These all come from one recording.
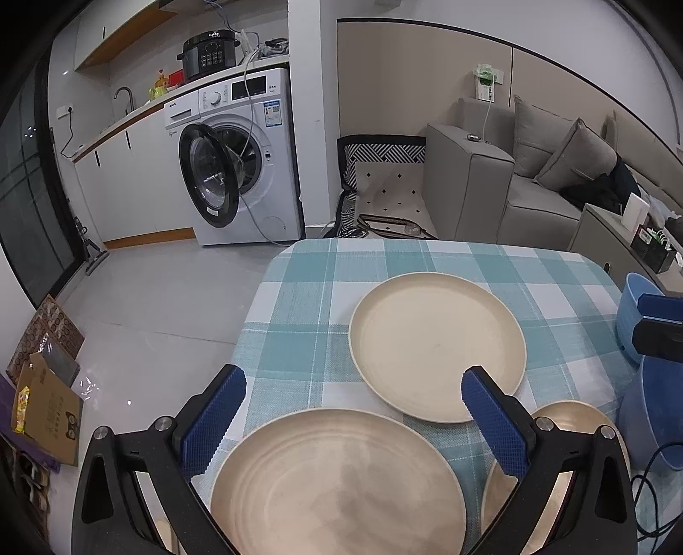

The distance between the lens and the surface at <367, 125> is 1.318 m.
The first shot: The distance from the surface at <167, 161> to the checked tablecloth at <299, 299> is 1.352 m.
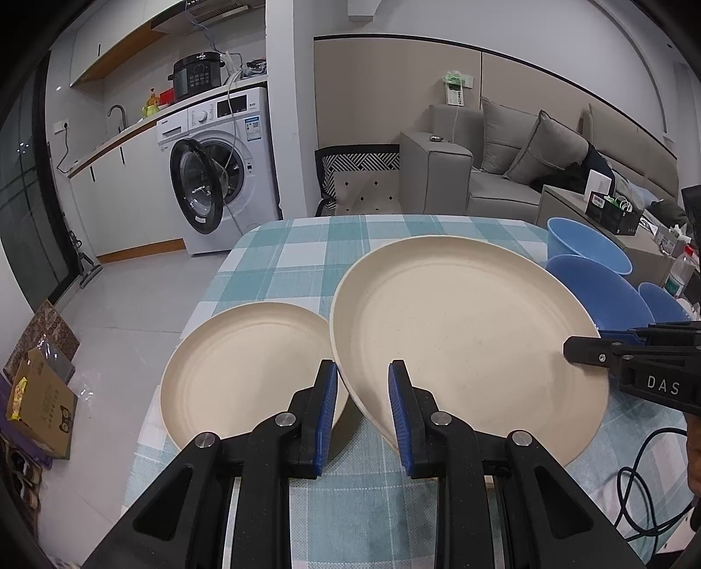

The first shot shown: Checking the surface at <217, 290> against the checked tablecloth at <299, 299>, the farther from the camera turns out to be the surface at <217, 290>.
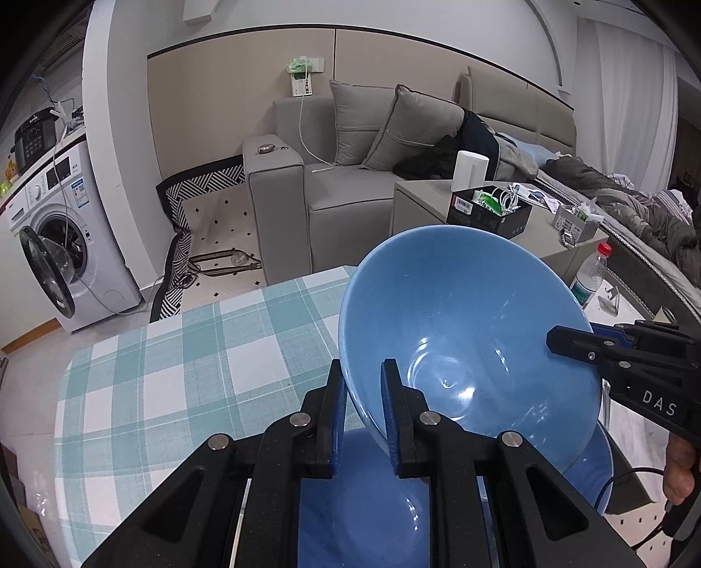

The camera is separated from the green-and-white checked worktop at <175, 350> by 0.336 m.
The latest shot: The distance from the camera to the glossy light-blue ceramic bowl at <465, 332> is 0.198 m.
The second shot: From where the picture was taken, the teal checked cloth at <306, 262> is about 0.413 m away.
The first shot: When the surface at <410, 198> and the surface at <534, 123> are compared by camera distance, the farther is the surface at <410, 198>.
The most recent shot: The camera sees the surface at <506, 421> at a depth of 0.156 m.
